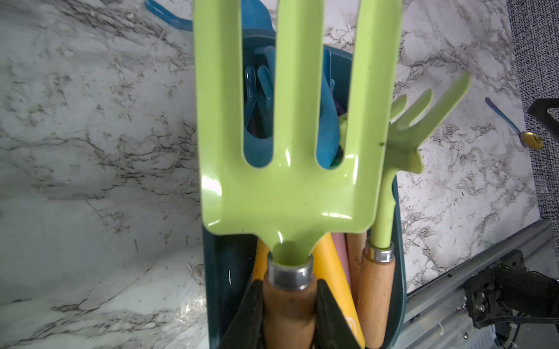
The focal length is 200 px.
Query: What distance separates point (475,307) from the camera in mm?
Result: 308 mm
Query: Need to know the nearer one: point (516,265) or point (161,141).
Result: point (161,141)
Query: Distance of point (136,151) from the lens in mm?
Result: 154 mm
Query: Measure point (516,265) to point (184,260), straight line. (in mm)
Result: 519 mm
